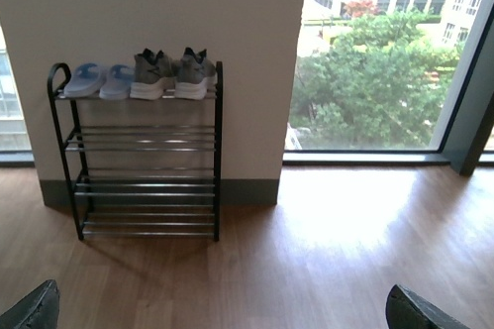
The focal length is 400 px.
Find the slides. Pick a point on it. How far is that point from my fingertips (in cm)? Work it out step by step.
Where the fingertips would meet: at (222, 294), depth ≈ 10.0 cm
Slides: at (81, 81), depth ≈ 116.9 cm
Forward = object depth - fingertip depth = 116.9 - 10.0 = 106.9 cm
Right of the fingertips ≈ -33.4 cm
Down from the fingertips ≈ -39.2 cm
Total distance = √(forward² + right² + down²) = √(106.9² + (-33.4)² + (-39.2)²) = 118.7 cm
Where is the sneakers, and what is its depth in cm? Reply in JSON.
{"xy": [169, 75], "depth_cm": 116.5}
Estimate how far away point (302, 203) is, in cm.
155.8
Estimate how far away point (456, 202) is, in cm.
155.4
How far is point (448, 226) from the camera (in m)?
1.42
